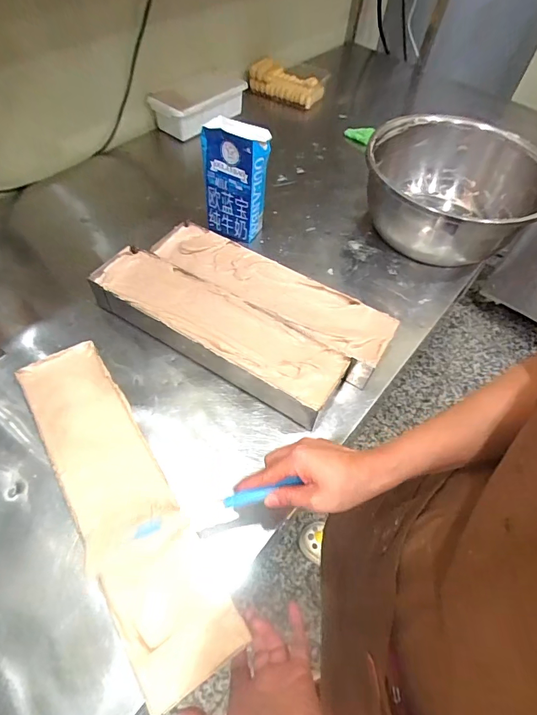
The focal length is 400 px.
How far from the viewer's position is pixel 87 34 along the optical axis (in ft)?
2.673

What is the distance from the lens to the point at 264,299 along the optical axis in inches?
24.23

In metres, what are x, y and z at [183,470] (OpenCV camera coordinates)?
(-0.112, 0.149, 0.519)

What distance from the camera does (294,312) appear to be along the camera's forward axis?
603mm

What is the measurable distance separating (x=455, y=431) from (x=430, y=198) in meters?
0.691

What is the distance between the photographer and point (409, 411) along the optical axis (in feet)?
4.867

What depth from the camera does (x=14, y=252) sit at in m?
0.883

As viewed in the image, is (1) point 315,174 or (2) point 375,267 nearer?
(2) point 375,267

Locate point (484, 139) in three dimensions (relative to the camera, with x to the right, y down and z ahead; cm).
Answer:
(43.0, -43.5, 78.9)

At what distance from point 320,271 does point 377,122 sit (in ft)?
3.138

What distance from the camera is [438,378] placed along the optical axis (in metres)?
1.569

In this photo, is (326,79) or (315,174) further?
(326,79)

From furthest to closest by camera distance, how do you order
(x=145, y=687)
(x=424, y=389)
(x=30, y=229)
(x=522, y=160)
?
1. (x=424, y=389)
2. (x=30, y=229)
3. (x=522, y=160)
4. (x=145, y=687)

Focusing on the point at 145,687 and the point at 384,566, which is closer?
the point at 145,687

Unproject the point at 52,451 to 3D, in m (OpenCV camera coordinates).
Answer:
(-0.250, 0.109, 0.457)

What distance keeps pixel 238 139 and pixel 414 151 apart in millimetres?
425

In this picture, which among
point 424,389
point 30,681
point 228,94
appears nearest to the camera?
point 30,681

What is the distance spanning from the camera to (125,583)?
0.395 meters

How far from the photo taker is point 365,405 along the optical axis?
581 mm

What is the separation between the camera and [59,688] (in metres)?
0.389

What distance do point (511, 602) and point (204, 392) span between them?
441mm

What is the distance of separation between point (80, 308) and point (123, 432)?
281 millimetres

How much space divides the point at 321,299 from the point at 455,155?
1.690ft
